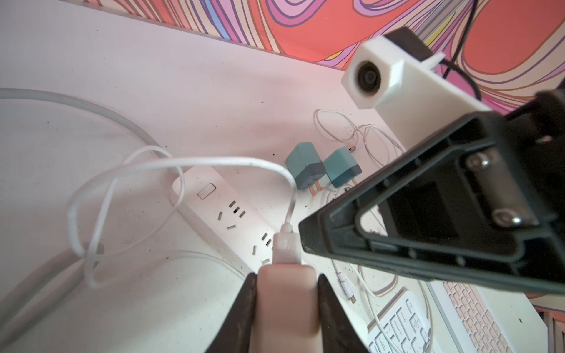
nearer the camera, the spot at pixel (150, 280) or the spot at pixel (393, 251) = the spot at pixel (393, 251)
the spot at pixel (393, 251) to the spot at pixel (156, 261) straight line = 6.6 inches
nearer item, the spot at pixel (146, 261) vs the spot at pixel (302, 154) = the spot at pixel (146, 261)
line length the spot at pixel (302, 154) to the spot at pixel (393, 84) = 5.2 inches
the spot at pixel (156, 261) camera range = 6.1 inches
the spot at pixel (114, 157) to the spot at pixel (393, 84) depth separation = 2.0 inches
